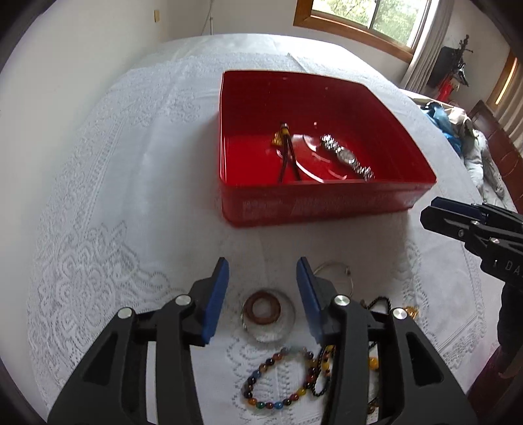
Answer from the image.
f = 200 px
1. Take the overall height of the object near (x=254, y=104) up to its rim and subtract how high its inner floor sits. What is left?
6.5 centimetres
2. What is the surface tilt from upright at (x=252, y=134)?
89 degrees
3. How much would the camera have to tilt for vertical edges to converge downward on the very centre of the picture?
29 degrees
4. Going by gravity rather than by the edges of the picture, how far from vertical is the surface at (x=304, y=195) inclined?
1 degree
